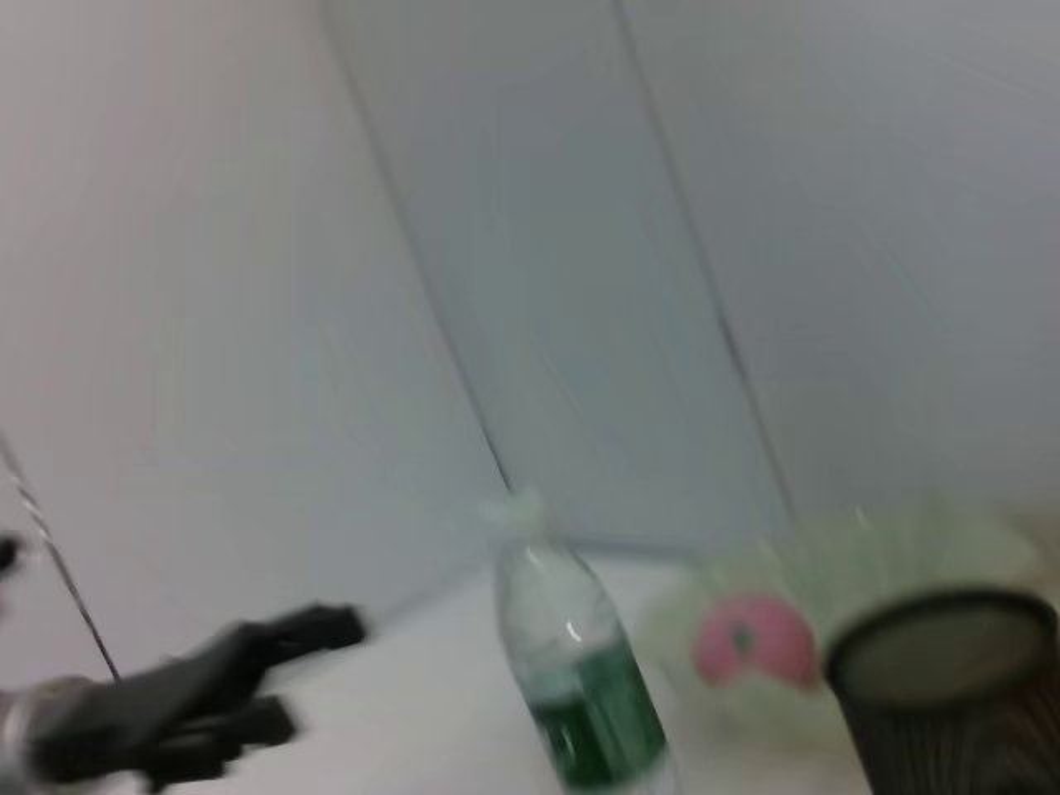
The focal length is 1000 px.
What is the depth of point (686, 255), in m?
0.679
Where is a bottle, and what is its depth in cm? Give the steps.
Position in the image: (572, 683)
Opposite edges: (514, 675), (625, 632)
Size in pixels = √((625 − 514)² + (675 − 632)²) = 119 px
Real size ≈ 5.7 cm
Depth = focal length × real size ÷ size in pixels = 1000 × 5.7 ÷ 119 = 47.9 cm
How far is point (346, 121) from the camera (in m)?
0.968
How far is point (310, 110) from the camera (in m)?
0.950
